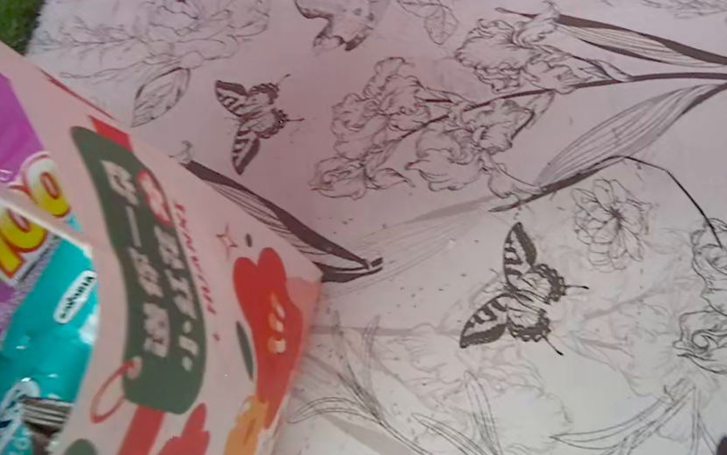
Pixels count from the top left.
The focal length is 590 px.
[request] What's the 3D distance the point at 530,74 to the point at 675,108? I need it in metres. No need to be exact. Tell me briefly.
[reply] 0.11 m
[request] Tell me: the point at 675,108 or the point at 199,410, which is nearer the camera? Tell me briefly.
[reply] The point at 199,410.
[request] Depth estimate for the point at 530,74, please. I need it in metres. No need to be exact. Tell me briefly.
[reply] About 0.47 m from the camera.
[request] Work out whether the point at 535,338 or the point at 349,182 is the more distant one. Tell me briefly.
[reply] The point at 349,182 is farther.
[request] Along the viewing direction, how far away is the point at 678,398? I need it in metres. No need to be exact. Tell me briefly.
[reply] I'd estimate 0.35 m.
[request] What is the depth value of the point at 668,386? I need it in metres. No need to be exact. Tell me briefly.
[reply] 0.36 m from the camera.
